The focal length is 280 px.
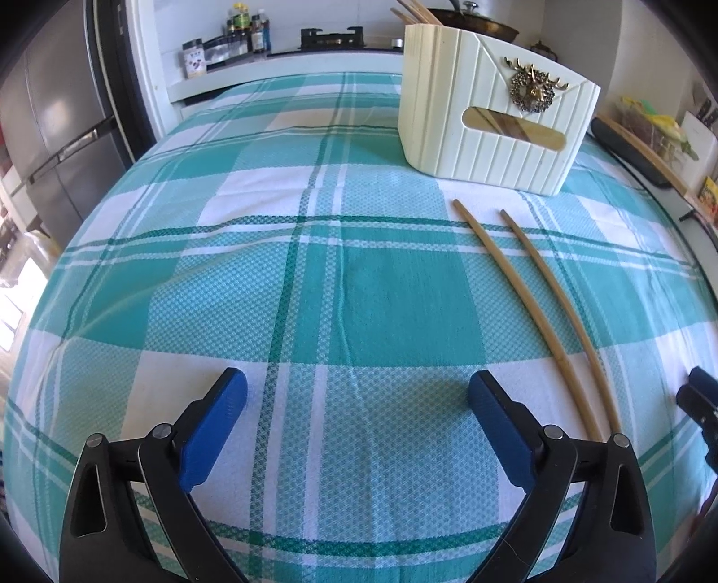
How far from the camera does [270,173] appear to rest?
205mm

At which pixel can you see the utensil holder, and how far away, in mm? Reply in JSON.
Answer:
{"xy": [489, 117], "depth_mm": 153}

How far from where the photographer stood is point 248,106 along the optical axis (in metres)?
0.35

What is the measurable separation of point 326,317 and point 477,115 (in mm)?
175

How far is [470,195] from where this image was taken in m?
0.19

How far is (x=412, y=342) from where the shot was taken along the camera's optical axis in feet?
0.40

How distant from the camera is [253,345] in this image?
121 millimetres

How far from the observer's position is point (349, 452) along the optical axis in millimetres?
95

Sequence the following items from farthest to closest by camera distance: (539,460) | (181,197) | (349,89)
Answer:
(349,89), (181,197), (539,460)

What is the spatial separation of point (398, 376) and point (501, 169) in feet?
0.61

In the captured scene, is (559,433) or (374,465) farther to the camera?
(374,465)

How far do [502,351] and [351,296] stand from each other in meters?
0.08

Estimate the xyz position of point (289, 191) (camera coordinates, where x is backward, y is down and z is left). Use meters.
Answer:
(-0.188, -0.077, 0.049)

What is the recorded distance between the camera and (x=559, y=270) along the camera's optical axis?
15.0cm

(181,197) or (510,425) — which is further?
(181,197)

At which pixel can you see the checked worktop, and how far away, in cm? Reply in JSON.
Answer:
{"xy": [314, 278], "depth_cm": 14.3}

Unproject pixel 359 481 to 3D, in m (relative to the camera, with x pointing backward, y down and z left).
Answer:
(-0.089, 0.070, -0.001)

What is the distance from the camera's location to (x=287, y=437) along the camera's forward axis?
0.10 m

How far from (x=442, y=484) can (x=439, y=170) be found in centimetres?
20.9
